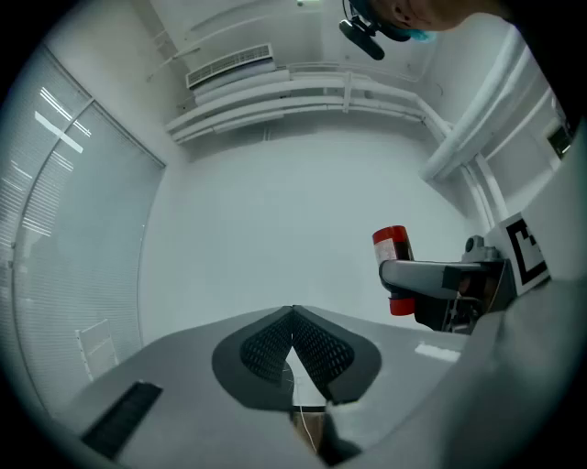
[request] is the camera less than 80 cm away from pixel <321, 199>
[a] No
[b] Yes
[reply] a
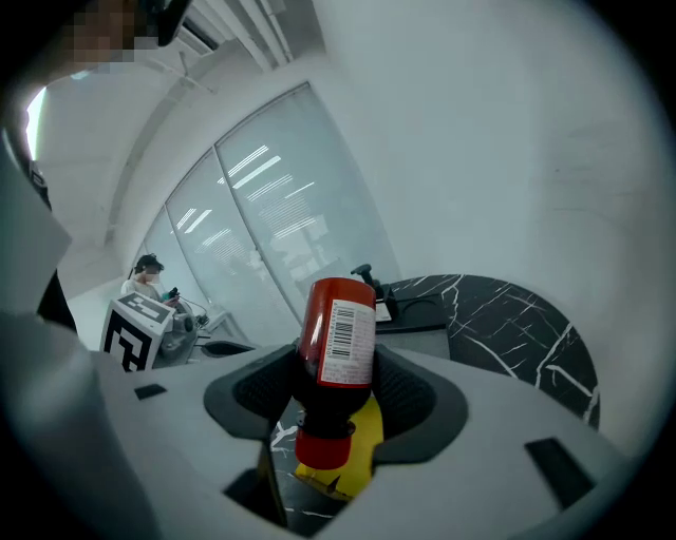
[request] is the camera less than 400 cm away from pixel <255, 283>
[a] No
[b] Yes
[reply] b
